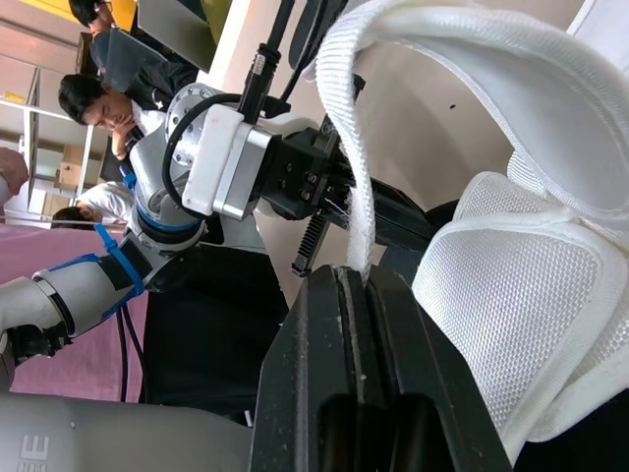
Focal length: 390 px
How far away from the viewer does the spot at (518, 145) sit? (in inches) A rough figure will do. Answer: 4 in
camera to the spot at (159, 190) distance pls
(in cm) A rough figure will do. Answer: 28 cm
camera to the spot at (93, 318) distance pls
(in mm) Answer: 323 mm
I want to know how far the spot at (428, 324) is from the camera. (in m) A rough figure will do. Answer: 0.07 m
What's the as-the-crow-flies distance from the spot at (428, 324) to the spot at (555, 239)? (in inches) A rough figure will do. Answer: 3 in
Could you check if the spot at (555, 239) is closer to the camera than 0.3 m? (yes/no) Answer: Yes
